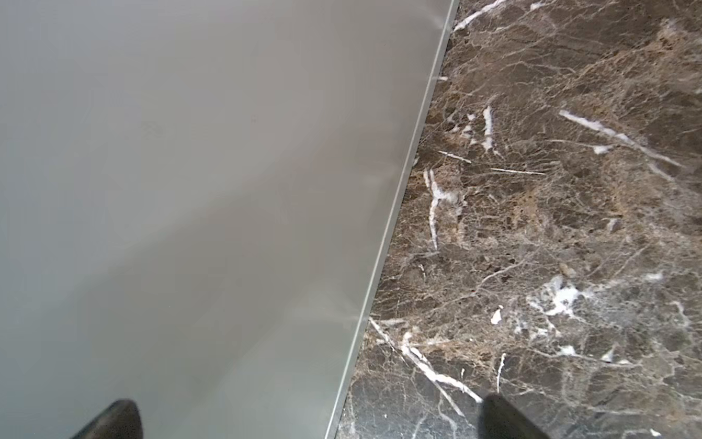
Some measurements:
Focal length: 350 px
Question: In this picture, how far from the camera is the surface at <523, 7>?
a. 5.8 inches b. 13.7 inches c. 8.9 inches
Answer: b

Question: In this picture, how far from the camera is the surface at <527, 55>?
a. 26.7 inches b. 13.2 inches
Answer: b

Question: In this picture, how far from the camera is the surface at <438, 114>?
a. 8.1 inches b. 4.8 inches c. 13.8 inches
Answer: c

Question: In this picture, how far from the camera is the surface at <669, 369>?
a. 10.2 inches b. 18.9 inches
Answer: a

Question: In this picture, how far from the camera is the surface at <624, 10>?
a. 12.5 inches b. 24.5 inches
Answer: a

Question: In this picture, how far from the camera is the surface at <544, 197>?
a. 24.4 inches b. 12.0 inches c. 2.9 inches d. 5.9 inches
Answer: b

